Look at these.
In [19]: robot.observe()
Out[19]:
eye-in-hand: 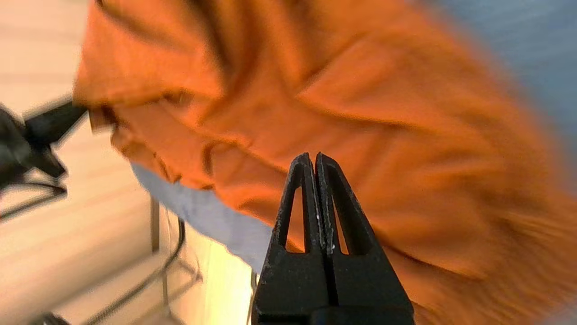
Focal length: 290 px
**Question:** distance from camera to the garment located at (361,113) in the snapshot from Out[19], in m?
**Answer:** Estimated at 0.180 m.

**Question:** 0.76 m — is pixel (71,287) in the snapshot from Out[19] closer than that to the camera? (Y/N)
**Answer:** N.

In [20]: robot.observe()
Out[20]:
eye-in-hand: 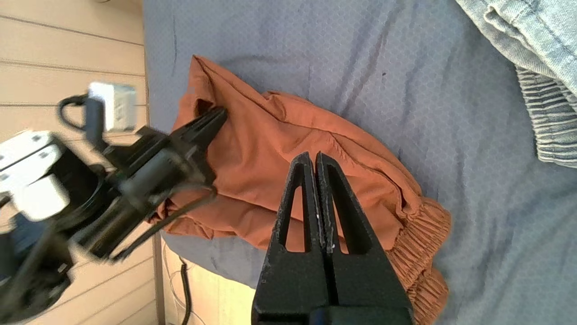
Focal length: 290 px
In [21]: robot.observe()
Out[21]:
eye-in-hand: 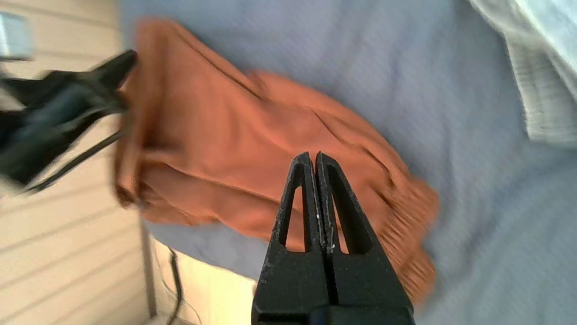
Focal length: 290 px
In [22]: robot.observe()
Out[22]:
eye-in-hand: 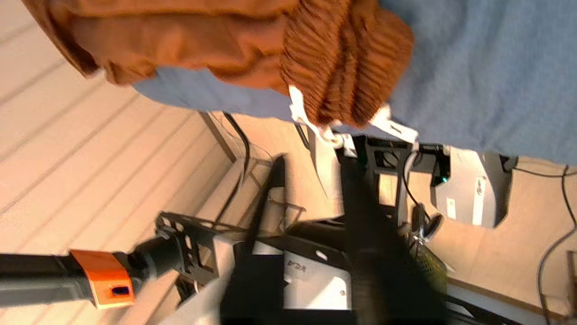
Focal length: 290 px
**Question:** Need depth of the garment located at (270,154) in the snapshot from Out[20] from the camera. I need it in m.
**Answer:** It's 0.373 m away.

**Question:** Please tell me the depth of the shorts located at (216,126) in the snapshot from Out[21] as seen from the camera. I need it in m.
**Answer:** 0.373 m or so.

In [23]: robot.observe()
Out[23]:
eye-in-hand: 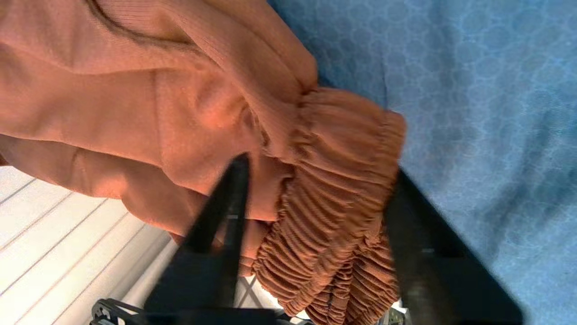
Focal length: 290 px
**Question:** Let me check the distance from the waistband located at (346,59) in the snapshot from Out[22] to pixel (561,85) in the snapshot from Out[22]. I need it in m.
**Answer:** About 0.141 m apart.

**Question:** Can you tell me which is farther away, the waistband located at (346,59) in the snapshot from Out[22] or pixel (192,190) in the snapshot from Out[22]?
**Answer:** Pixel (192,190) in the snapshot from Out[22] sits farther back.

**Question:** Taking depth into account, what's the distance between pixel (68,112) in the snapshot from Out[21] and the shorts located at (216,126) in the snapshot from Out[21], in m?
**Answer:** Estimated: 0.155 m.

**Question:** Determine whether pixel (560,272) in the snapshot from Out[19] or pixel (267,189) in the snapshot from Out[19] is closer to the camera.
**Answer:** Should be pixel (560,272) in the snapshot from Out[19].

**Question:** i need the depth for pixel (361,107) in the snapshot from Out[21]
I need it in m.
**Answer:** That's 0.325 m.

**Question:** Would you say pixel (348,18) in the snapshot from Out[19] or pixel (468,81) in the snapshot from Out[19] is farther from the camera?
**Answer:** Pixel (348,18) in the snapshot from Out[19] sits farther back.

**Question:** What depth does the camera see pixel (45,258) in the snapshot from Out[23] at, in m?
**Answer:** Its depth is about 1.070 m.

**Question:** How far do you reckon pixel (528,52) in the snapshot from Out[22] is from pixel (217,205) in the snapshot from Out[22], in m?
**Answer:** The distance is about 1.564 m.

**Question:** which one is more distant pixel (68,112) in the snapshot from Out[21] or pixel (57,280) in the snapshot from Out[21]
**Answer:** Pixel (57,280) in the snapshot from Out[21] is further away.

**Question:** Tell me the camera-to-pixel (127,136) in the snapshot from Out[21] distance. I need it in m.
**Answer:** The depth is 0.392 m.

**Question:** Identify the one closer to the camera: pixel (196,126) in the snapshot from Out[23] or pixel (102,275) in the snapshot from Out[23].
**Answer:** Pixel (196,126) in the snapshot from Out[23], by the look of it.

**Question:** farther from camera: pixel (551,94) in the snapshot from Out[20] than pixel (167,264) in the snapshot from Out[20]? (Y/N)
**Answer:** N.

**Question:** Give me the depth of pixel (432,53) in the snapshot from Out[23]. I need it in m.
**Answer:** Around 0.100 m.

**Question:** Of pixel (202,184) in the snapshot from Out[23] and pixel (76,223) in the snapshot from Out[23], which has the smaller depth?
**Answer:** Pixel (202,184) in the snapshot from Out[23] sits closer.

